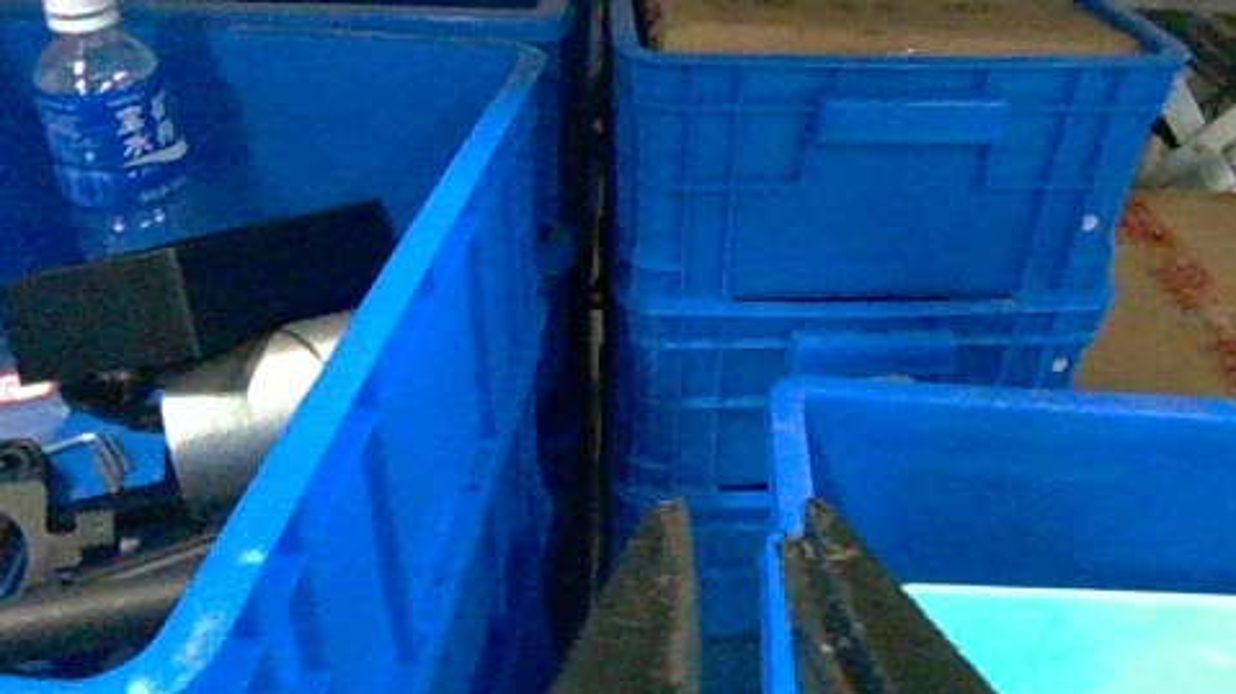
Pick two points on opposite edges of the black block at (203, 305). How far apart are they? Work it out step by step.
Actual span ≈ 5.1 cm
Edges: (189, 240), (215, 356)
Span in pixels = √((215 - 189)² + (356 - 240)²) = 119 px
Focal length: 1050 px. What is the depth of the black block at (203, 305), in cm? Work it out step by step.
Depth = focal length × actual span / span in pixels = 1050 × 5.1 / 119 = 45.0 cm
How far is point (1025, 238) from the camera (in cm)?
64.2
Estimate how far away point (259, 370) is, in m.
0.462
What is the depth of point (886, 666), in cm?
7.6
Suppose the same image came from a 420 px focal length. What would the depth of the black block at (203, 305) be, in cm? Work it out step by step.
Depth = focal length × actual span / span in pixels = 420 × 5.1 / 119 = 18.0 cm
